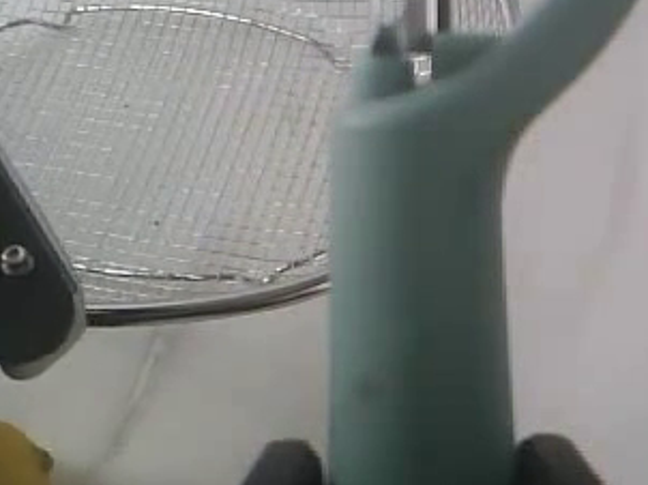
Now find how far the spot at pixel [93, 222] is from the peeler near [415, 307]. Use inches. 13.2
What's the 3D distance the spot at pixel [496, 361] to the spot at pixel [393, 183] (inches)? 0.8
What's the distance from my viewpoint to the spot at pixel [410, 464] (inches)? 4.0
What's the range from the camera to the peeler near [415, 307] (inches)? 4.0
